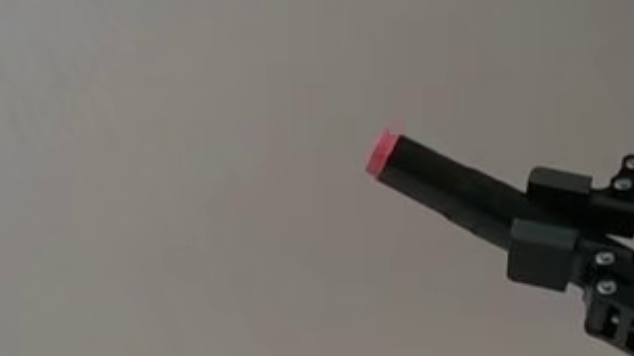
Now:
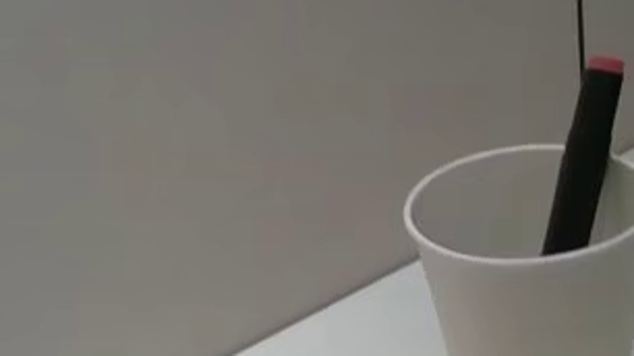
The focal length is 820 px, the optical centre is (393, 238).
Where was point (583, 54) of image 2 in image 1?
out of view
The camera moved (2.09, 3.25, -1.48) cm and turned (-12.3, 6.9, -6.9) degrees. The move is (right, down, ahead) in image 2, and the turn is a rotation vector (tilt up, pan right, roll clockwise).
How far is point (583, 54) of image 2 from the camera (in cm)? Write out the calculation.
Match in image 1: out of view, so can't triangulate
Depth ≈ 50.9 cm
